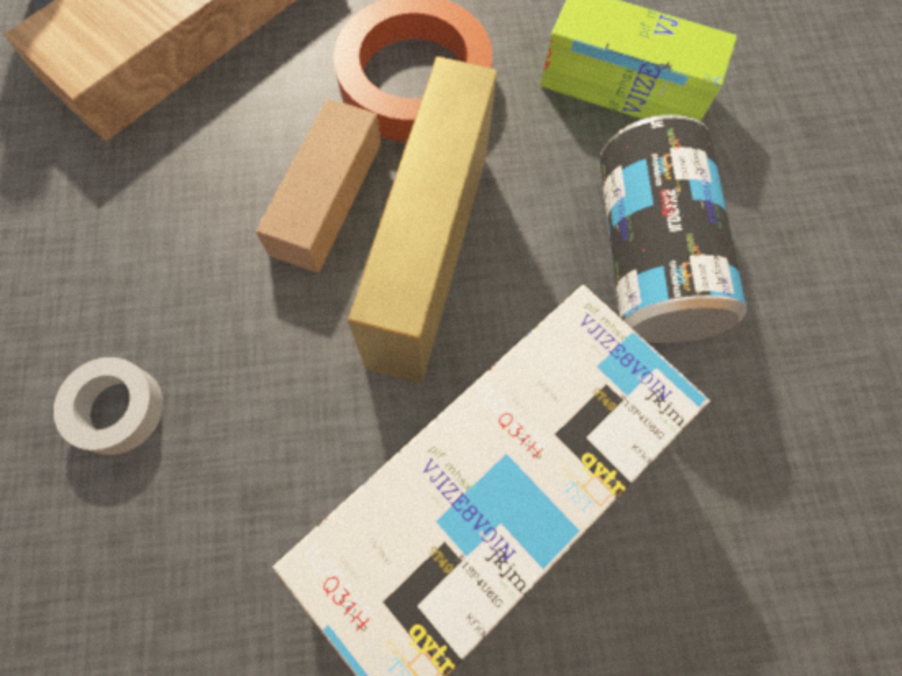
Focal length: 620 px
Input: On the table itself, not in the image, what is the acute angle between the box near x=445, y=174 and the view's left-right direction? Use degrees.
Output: 76°
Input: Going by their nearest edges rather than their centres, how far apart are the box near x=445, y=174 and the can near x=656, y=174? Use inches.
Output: 2.8 inches
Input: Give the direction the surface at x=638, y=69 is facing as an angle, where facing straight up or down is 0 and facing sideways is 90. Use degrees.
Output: 89°
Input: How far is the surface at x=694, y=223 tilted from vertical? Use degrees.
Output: 88°
